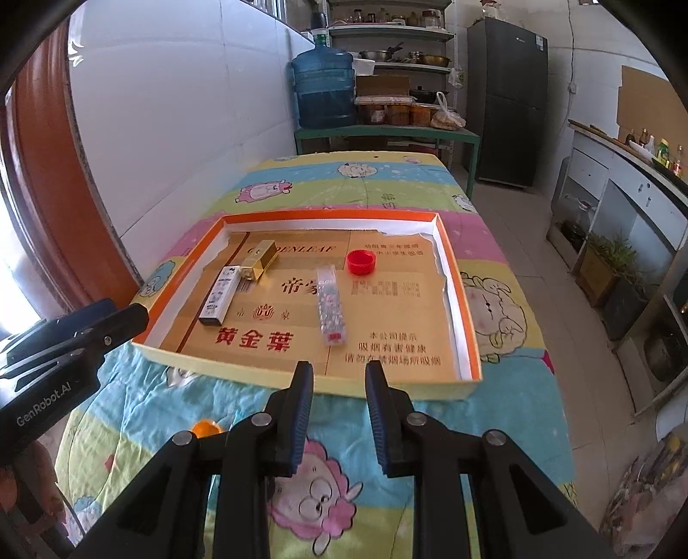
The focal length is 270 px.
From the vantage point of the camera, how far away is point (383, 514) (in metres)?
0.125

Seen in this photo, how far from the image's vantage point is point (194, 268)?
288 millimetres

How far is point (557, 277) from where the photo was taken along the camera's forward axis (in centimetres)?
98.8

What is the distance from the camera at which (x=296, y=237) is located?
0.338 m

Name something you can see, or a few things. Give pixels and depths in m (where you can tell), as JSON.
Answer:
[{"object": "gold box", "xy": [260, 258], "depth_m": 0.279}, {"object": "orange-rimmed shallow box", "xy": [465, 310], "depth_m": 0.197}, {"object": "clear glitter tube", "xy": [330, 305]}, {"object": "white Hello Kitty box", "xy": [220, 294], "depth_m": 0.252}, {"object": "red cap", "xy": [360, 263], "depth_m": 0.282}, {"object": "cartoon-print blanket", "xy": [387, 192], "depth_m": 0.432}]

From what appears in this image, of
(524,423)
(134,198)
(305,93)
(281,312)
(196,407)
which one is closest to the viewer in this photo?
(524,423)

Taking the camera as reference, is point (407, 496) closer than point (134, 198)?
Yes

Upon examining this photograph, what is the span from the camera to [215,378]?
0.658 feet

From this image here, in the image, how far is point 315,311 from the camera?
244mm

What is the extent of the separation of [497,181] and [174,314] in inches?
92.18

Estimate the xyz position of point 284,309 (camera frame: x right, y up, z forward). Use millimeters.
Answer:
(-54, -8, 248)

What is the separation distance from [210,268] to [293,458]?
297mm

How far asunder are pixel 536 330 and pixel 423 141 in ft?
6.010

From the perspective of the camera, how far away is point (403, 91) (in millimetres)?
900

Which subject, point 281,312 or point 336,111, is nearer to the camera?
point 281,312

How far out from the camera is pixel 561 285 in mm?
950

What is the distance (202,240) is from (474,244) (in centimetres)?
35.7

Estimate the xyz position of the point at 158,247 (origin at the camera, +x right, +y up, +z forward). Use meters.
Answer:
(-0.293, 0.086, 0.344)
